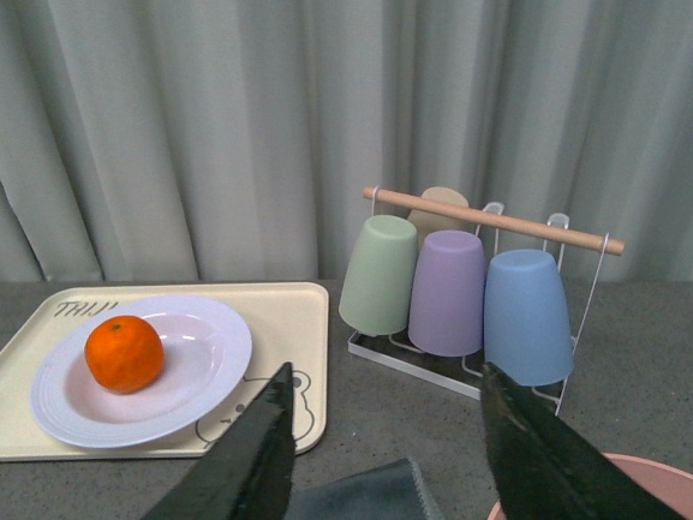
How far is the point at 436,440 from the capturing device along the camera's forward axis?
1.464ft

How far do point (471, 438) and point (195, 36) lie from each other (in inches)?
19.85

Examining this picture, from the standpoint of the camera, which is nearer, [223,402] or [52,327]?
[223,402]

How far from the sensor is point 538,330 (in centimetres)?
40.5

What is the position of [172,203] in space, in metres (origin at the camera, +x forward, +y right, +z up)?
(0.626, -0.229, 0.074)

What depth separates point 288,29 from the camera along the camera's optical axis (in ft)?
1.729

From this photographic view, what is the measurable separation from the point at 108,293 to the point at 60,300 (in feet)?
0.212

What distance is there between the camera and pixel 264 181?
0.603 metres

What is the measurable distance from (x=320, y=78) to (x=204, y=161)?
0.576ft

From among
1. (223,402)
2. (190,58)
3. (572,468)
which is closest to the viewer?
(572,468)

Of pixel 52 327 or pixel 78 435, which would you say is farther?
pixel 52 327

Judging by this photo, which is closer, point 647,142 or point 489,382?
point 489,382

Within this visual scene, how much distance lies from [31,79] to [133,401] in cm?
39.1

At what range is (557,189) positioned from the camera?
0.636 meters

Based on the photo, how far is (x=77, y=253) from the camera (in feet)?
2.191

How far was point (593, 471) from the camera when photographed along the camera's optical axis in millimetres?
69

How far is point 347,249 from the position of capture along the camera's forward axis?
0.684m

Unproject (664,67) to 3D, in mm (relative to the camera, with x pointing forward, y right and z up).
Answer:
(543, 359, 217)

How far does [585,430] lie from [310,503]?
0.270 meters

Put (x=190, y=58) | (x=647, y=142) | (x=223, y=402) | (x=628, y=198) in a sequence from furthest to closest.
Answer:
(x=628, y=198), (x=647, y=142), (x=190, y=58), (x=223, y=402)

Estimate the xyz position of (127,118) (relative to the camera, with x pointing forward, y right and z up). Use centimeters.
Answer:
(55.3, -25.5, 16.5)

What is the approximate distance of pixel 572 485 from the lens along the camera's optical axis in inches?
2.64

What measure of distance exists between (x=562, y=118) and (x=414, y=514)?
0.472 m
